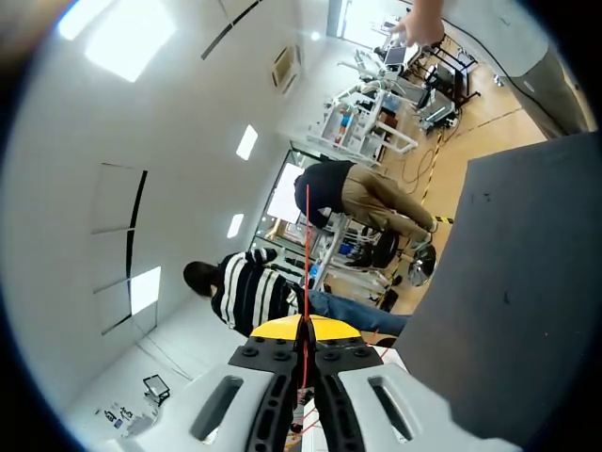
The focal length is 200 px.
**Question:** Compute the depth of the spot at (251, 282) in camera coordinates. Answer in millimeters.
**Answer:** Estimated at 968 millimeters.

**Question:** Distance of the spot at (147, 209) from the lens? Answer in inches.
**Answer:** Its depth is about 63.3 inches.

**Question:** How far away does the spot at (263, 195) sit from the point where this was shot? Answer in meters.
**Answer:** 5.345 meters, roughly.

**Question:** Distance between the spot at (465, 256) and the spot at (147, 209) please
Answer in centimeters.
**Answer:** I'd say 241.0 centimeters.

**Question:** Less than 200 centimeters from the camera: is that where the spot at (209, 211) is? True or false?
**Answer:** false

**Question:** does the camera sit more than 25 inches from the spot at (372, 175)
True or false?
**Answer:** true

